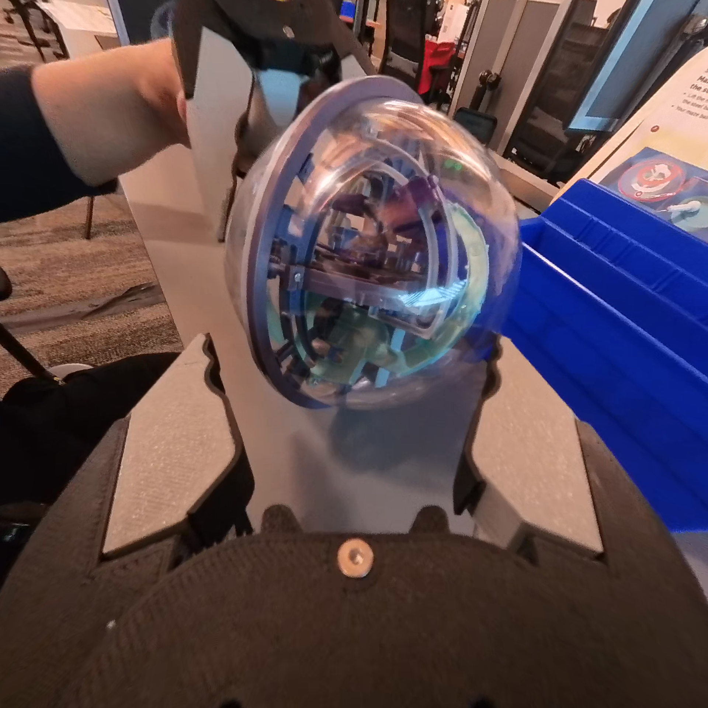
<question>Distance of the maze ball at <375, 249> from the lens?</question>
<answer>The maze ball at <375, 249> sits about 10.7 cm away.</answer>
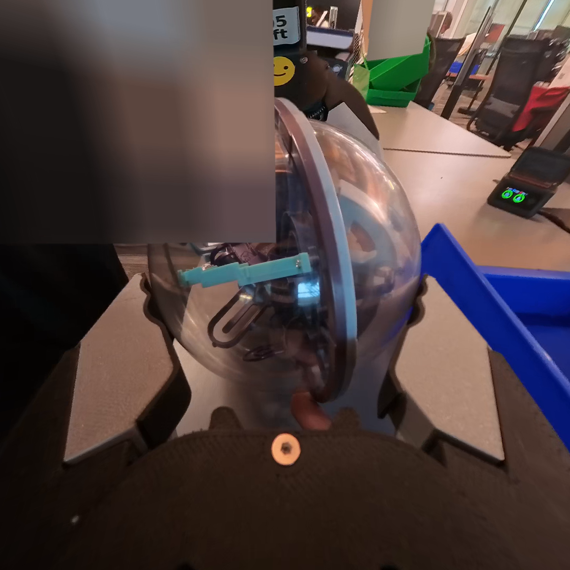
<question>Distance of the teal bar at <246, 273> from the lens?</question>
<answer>The teal bar at <246, 273> sits about 8.9 cm away.</answer>
